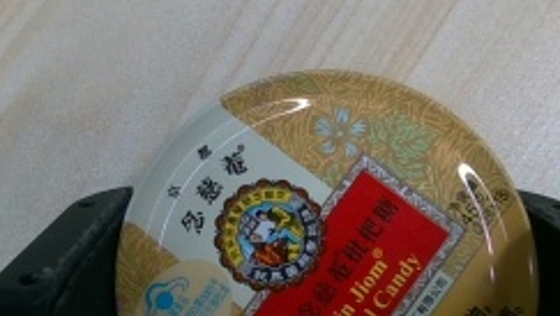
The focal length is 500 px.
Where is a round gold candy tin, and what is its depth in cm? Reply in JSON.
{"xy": [328, 277], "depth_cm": 8.2}
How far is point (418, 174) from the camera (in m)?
0.083
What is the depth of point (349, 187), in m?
0.083
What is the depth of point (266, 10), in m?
0.111
